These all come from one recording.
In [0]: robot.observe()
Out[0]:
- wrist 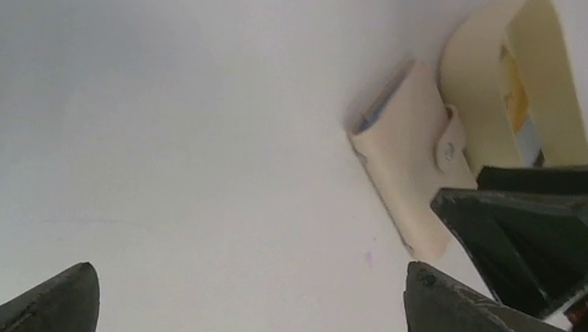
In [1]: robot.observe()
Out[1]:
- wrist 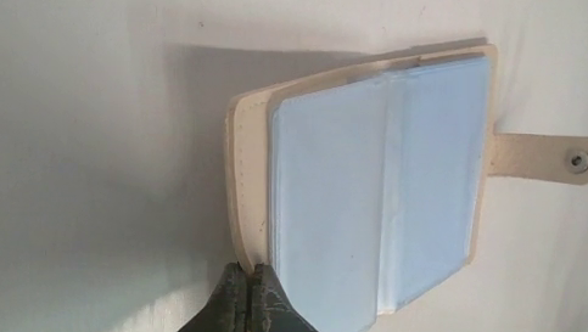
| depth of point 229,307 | 10.6 cm. |
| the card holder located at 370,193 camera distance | 18.5 cm. |
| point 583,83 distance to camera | 32.7 cm. |
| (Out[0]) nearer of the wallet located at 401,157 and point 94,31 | Point 94,31. |
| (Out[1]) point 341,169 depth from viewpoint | 17.0 cm. |
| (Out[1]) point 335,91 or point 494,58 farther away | Point 494,58. |
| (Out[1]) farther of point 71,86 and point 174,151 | Point 174,151. |
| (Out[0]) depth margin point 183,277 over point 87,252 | 2.9 cm. |
